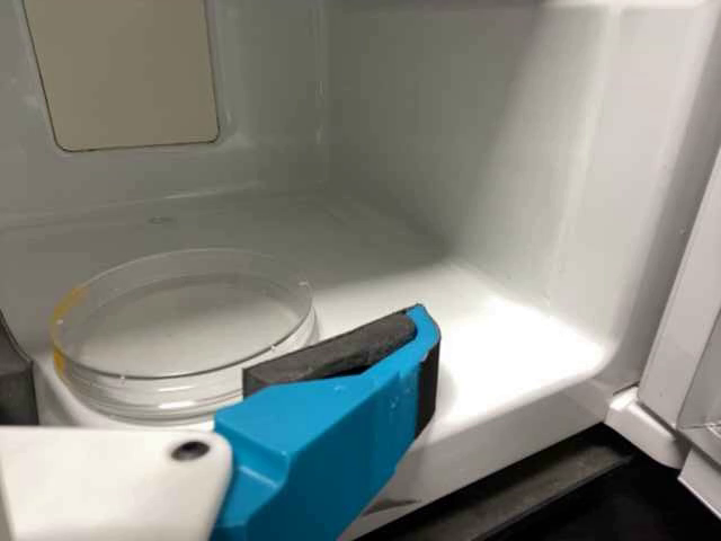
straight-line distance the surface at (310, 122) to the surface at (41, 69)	18 centimeters
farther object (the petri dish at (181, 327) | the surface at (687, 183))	The petri dish at (181, 327)
